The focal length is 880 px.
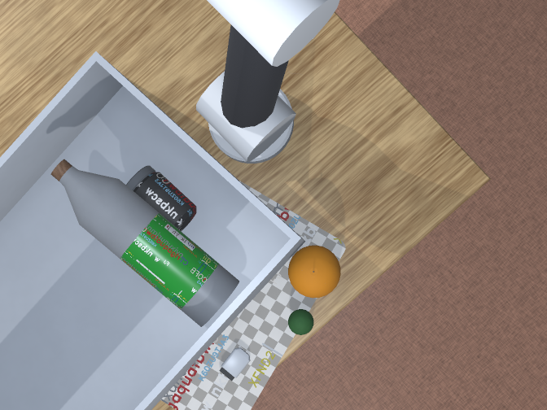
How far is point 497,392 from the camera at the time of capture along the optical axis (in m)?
2.25

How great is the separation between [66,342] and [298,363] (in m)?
0.99

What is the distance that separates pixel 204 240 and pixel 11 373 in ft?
1.25

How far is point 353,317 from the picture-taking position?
2293 millimetres

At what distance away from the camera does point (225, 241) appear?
1.40m

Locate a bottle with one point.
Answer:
(147, 242)

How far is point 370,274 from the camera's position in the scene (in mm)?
1386

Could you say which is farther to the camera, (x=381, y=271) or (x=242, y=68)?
(x=381, y=271)

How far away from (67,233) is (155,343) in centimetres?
22.9

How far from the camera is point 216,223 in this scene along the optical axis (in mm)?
1406

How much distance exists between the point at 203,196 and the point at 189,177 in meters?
0.04

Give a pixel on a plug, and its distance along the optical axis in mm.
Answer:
(234, 364), 1380 mm

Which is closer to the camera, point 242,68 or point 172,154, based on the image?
point 242,68

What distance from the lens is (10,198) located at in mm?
1395

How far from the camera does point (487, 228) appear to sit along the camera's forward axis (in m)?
2.28

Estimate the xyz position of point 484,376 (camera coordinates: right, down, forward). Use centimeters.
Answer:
(53.5, 43.4, 225.9)

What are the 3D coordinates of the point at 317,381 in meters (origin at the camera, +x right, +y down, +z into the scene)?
(0.112, 0.455, 2.289)

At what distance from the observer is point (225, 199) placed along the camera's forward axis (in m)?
1.41
